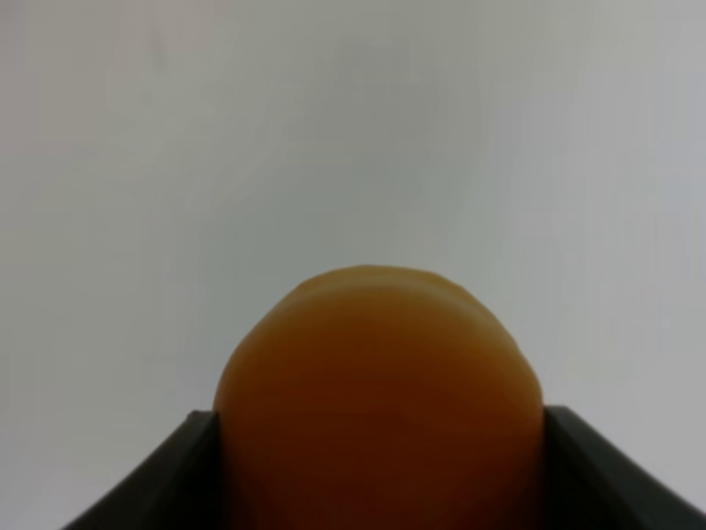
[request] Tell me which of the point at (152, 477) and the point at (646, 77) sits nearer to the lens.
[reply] the point at (152, 477)
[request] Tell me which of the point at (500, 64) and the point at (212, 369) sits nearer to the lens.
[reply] the point at (500, 64)
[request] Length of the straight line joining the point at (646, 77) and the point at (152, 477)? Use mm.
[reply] 180 mm
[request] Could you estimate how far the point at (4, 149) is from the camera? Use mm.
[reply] 226 mm
